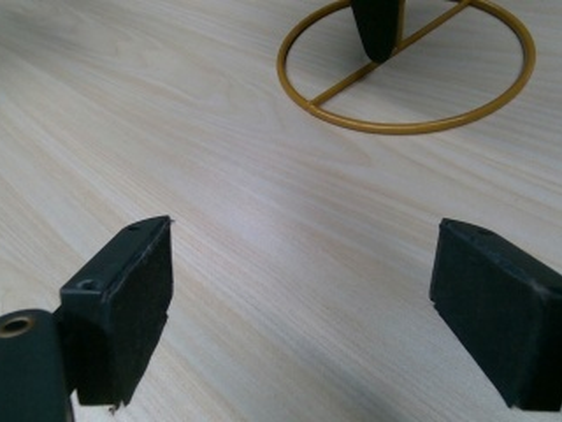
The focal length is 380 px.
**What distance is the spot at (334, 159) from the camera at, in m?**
The depth is 0.210 m.

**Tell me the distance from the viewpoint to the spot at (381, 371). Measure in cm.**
The camera is 14.4 cm from the spot at (381, 371).

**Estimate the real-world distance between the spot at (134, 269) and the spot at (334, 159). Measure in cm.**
About 15.4 cm, straight-line.

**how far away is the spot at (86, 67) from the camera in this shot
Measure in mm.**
It's 309 mm away.

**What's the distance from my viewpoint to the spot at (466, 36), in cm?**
Roughly 25.6 cm.

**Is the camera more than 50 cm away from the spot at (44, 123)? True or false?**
false

